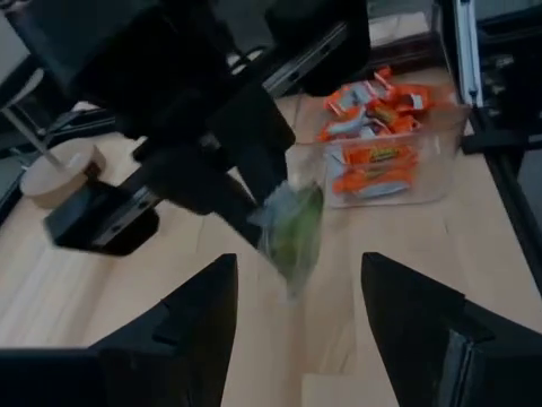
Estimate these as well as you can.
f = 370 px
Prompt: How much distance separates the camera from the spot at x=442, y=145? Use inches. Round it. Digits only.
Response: 17

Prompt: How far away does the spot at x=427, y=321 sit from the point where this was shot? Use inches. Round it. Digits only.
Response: 3

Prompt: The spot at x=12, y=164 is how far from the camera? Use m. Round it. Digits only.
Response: 2.58

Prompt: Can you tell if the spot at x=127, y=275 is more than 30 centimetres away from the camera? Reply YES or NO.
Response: YES.

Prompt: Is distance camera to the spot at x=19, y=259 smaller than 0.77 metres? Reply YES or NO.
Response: YES.

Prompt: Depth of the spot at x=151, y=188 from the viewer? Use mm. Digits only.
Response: 167

